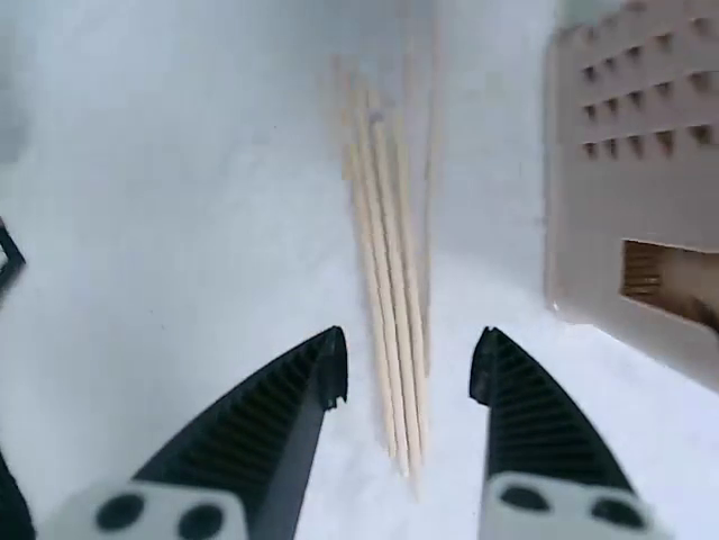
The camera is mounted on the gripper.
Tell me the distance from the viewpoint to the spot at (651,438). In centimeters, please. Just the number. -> 27.8
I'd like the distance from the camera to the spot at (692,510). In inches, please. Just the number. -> 11.4
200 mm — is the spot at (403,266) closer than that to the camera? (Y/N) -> N
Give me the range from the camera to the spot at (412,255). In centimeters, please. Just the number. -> 24.6
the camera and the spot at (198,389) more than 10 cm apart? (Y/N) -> Y
